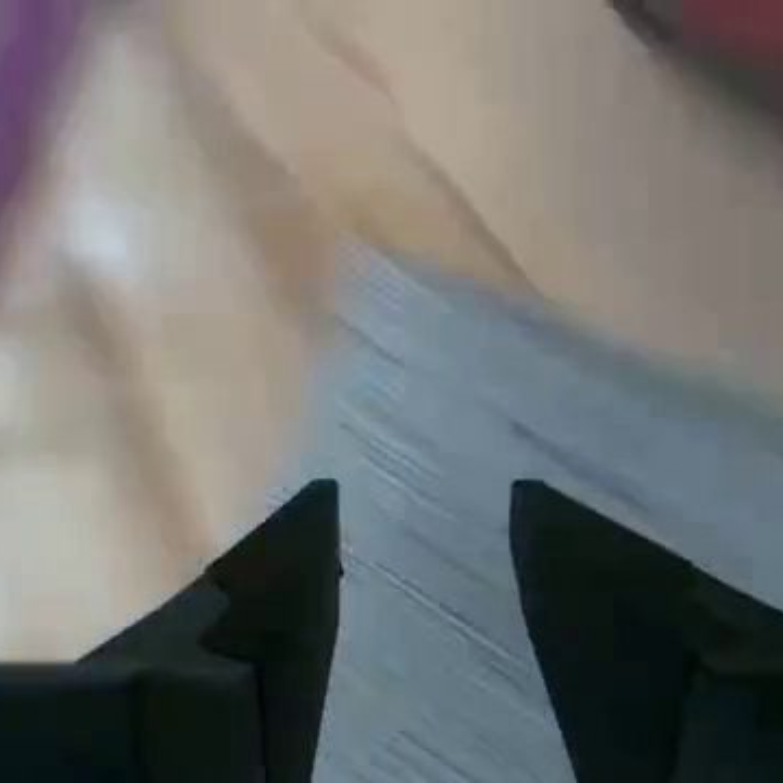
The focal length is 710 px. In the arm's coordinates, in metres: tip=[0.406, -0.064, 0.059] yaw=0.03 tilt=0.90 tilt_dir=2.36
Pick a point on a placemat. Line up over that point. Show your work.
Placemat: at (718, 542)
Going straight down, the gripper lands at: (597, 529)
Offset right in the picture ≈ 0.025 m
Offset up in the picture ≈ -0.003 m
Picture right, in the arm's axes = (cos(yaw), sin(yaw)) = (cos(0.03), sin(0.03)) = (1.000, 0.030)
Picture up, in the arm's axes = (-sin(yaw), cos(yaw)) = (-0.030, 1.000)
Move = offset right × picture right + offset up × picture up = 0.025 × (1.000, 0.030) + (-0.003) × (-0.030, 1.000) = (0.025, -0.002) m
Goal = tip + move = (0.406, -0.064) + (0.025, -0.002) = (0.431, -0.066) m
Distance to move = √(0.025² + (-0.002)²) = 0.025 m
Lined up already (within 0.02 m)? 0.025 ≥ 0.02, so no
